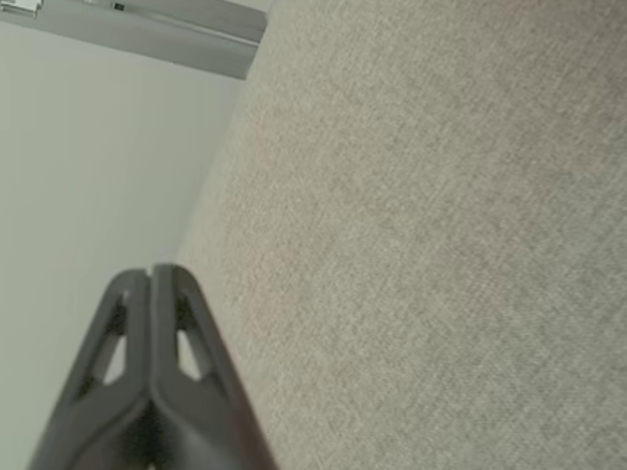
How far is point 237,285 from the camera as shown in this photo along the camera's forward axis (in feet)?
1.13

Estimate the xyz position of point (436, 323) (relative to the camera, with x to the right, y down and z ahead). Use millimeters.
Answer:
(33, 25, 219)

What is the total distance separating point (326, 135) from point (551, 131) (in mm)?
115

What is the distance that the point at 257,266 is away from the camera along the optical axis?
0.33m

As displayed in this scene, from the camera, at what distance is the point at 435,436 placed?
0.21m

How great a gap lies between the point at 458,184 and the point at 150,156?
0.48 meters

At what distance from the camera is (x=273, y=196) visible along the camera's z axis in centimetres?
33.0

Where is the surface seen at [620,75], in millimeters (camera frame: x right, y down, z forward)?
(68, -36, 184)

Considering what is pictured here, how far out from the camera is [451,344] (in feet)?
0.69

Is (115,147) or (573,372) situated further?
(115,147)

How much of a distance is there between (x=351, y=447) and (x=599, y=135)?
118 millimetres

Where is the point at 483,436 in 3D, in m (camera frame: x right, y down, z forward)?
(0.041, 0.051, 0.196)

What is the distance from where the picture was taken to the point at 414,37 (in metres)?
0.26

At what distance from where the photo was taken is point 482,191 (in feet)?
0.70

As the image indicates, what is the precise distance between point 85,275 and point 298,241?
0.47 m

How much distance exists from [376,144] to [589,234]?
0.315 feet

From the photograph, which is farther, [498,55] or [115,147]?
[115,147]

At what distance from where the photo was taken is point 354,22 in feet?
0.98

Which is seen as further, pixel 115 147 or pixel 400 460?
pixel 115 147

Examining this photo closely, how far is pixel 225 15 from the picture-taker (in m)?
0.62

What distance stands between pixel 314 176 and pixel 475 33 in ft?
0.30
